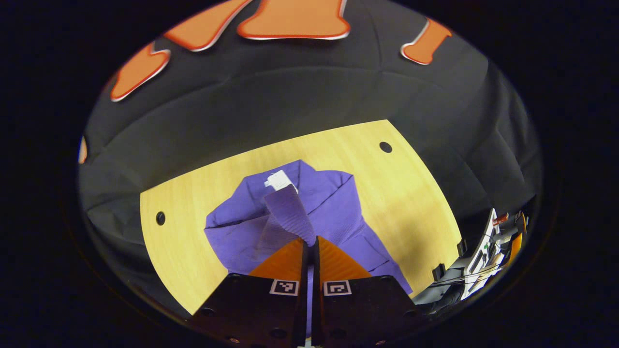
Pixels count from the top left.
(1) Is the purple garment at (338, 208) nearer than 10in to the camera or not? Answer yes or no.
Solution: No
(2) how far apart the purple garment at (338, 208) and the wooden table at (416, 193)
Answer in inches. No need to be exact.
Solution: Around 12in
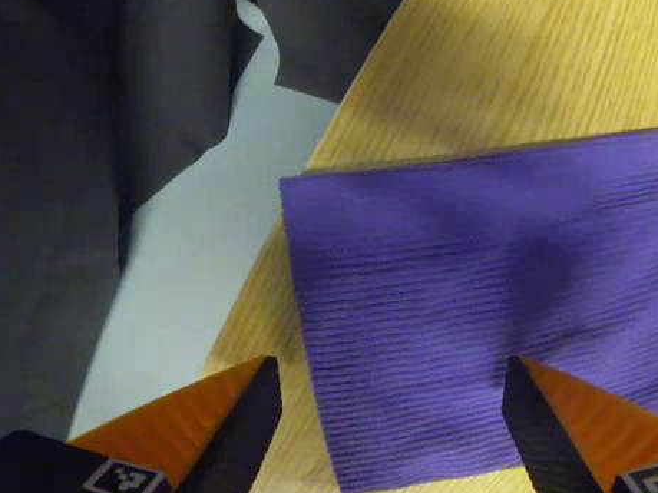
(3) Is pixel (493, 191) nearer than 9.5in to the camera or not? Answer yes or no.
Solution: Yes
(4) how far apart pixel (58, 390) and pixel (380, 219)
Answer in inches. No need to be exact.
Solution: Around 38in
